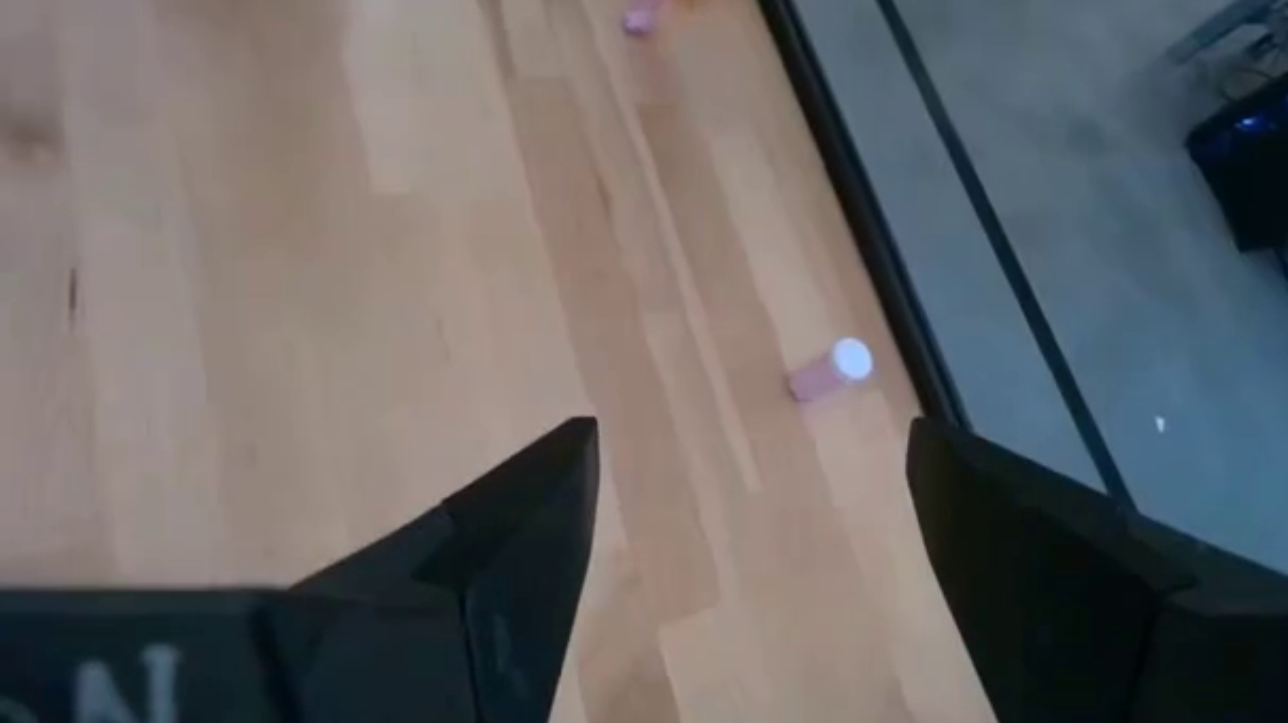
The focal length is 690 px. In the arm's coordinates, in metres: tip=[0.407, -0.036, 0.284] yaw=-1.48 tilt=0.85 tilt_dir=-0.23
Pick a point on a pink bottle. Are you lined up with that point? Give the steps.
Pink bottle: at (842, 366)
Where the gripper would land, going straight down: (508, 597)
Offset right in the picture ≈ 0.176 m
Offset up in the picture ≈ 0.133 m
Picture right, in the arm's axes = (cos(yaw), sin(yaw)) = (cos(-1.48), sin(-1.48)) = (0.091, -0.996)
Picture up, in the arm's axes = (-sin(yaw), cos(yaw)) = (0.996, 0.091)
Move = offset right · picture right + offset up · picture up = 0.176 · (0.091, -0.996) + 0.133 · (0.996, 0.091) = (0.148, -0.163) m
Target = tip + move = (0.407, -0.036) + (0.148, -0.163) = (0.555, -0.199) m
Length of the move = √(0.148² + (-0.163)²) = 0.220 m
Lined up (within 0.02 m)? 0.220 ≥ 0.02, so no
